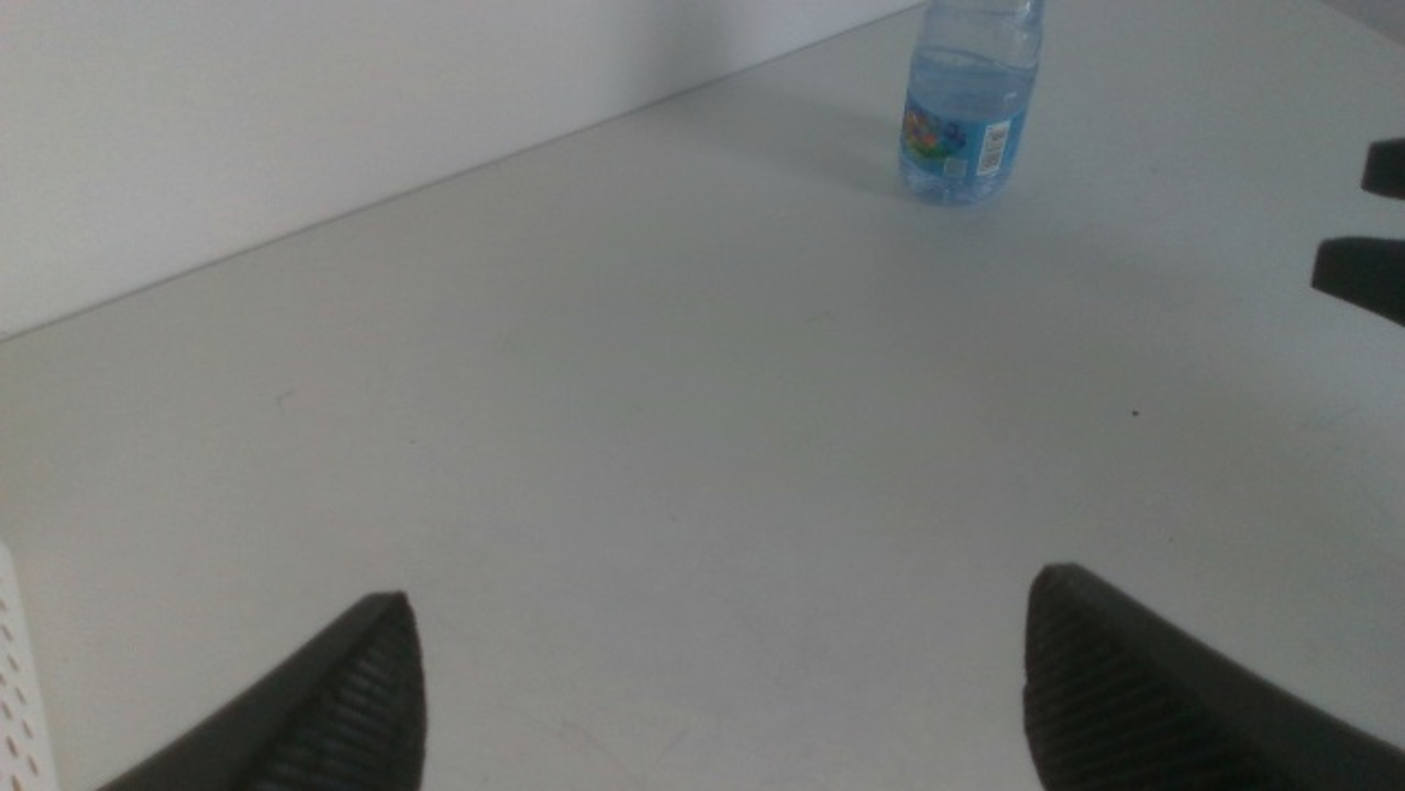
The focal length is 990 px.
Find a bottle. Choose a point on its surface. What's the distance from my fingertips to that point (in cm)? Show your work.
Where the fingertips would meet: at (744, 638), depth: about 11.9 cm
Bottle: at (969, 99), depth: about 52.4 cm
Ahead = object depth - fingertip depth = 52.4 - 11.9 = 40.5 cm
Right of the fingertips: about 13.1 cm
Down from the fingertips: about -18.6 cm
Distance = sqrt(ahead^2 + right^2 + down^2) = sqrt(40.5^2 + 13.1^2 + (-18.6)^2) = 46.5 cm
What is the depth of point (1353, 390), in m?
0.480
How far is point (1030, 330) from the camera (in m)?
0.516
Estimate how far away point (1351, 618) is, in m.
0.406
